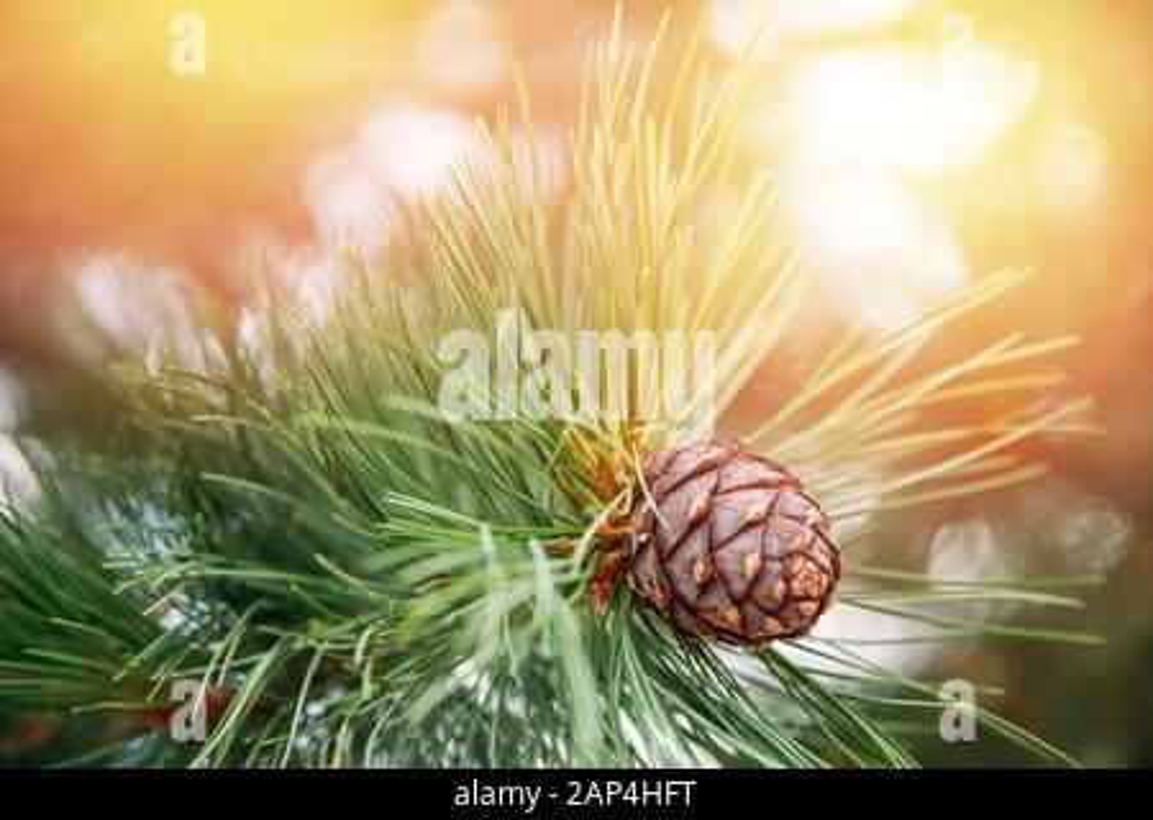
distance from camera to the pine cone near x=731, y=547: 54.5 cm
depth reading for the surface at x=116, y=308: 72.0 cm
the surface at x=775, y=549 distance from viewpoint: 54.2 cm
